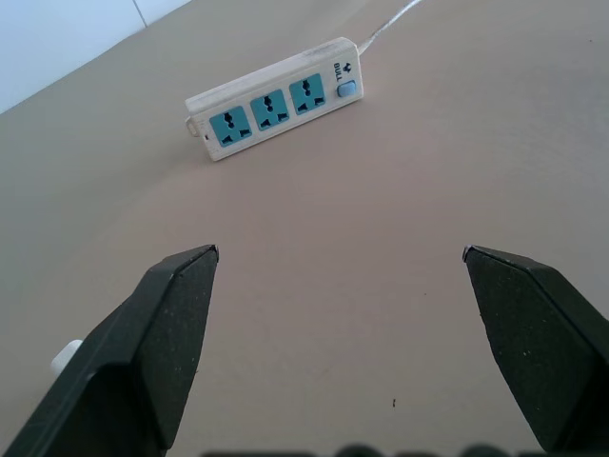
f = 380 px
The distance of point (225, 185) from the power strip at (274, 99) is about 9 centimeters.
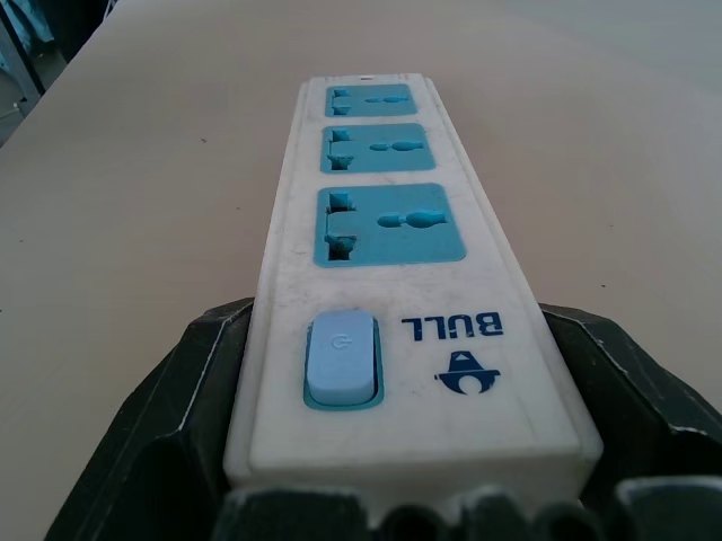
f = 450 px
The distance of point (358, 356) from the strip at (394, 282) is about 2 centimeters.
